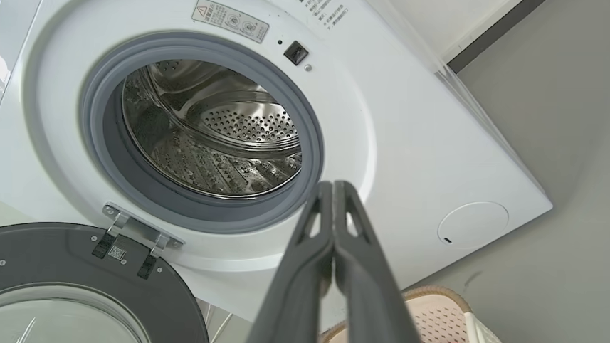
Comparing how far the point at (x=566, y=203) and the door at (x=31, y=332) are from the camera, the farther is the point at (x=566, y=203).
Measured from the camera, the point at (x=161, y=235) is 63.0 cm away.
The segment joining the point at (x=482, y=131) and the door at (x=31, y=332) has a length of 65.2 cm.
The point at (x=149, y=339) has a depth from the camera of 54.6 cm.
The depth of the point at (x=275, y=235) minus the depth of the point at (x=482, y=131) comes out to 16.9 cm.
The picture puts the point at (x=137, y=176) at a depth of 58.4 cm.
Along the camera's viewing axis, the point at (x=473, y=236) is 57.6 cm out.
